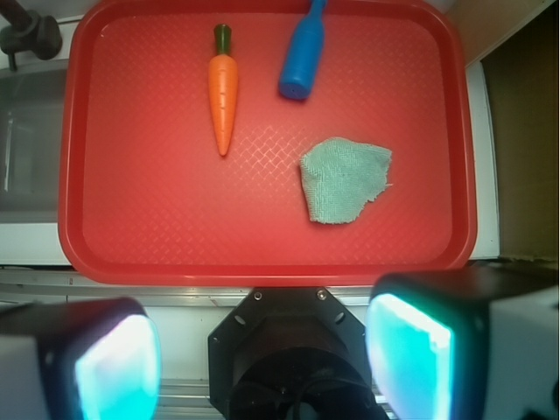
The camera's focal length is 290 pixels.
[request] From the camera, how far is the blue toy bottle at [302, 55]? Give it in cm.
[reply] 27.6 cm
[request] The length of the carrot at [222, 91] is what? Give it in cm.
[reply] 13.8 cm
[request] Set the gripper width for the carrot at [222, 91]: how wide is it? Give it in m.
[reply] 0.029 m
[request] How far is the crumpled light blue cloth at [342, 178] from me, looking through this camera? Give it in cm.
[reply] 29.3 cm
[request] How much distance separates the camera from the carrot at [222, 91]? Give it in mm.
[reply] 284 mm
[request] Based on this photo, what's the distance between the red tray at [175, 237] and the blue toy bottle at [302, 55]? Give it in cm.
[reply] 22.0 cm
